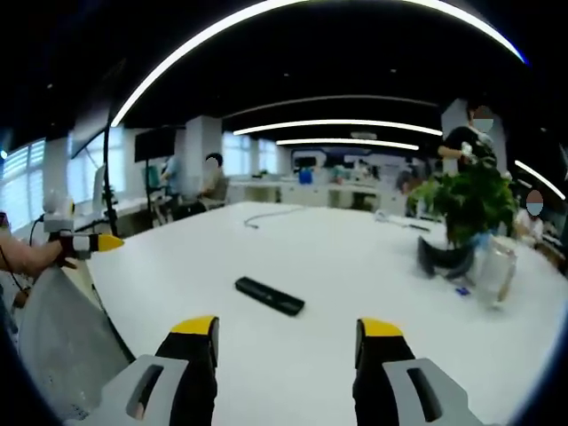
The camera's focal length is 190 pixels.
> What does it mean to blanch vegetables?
Boil them briefly, then cool them in ice water.
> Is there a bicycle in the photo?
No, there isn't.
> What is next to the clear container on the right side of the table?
A leafy green plant in a dark pot is next to it.
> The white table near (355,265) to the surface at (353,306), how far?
16 cm.
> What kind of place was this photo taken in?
It was taken in a large open office or lab with long strip lights on a dark ceiling.
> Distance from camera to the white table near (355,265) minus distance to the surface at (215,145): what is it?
-330 cm.
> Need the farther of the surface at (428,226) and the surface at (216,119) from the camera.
The surface at (216,119).
